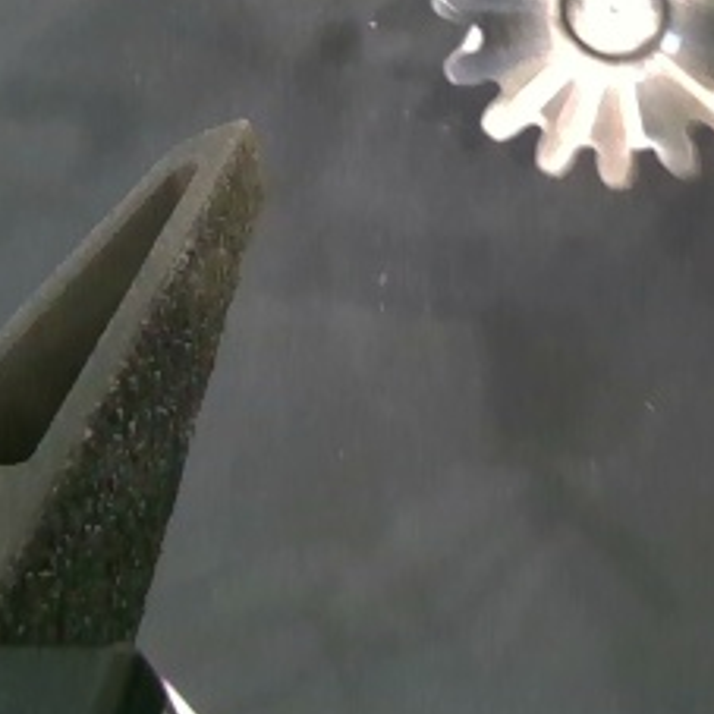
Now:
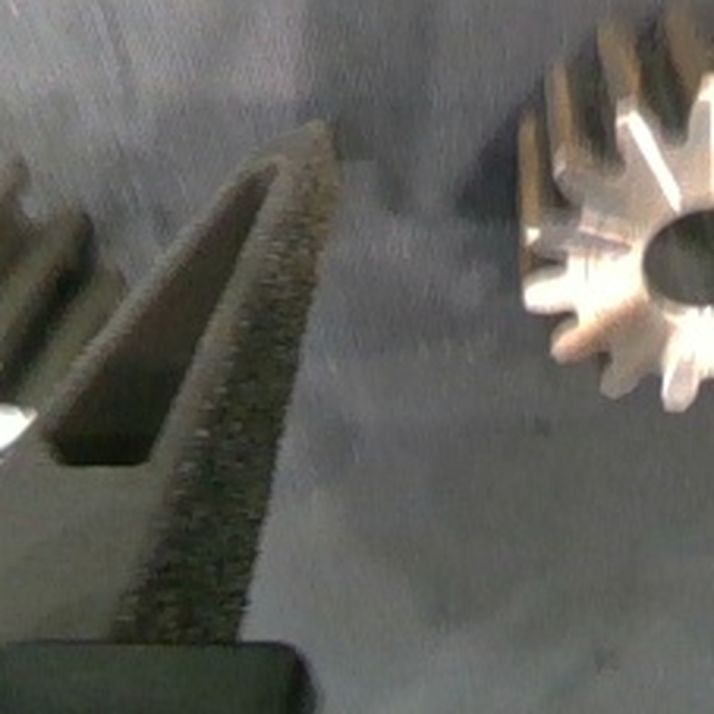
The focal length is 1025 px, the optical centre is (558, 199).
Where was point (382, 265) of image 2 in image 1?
out of view
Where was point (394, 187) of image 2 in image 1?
out of view
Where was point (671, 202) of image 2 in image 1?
out of view
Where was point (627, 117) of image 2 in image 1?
out of view
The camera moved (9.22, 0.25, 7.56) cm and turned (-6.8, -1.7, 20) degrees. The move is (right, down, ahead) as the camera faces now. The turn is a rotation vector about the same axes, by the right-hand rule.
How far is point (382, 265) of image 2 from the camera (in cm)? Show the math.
Match in image 1: out of view, so can't triangulate
Depth by eye: about 14.0 cm
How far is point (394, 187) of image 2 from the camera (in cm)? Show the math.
Match in image 1: out of view, so can't triangulate
Depth by eye: about 13.4 cm
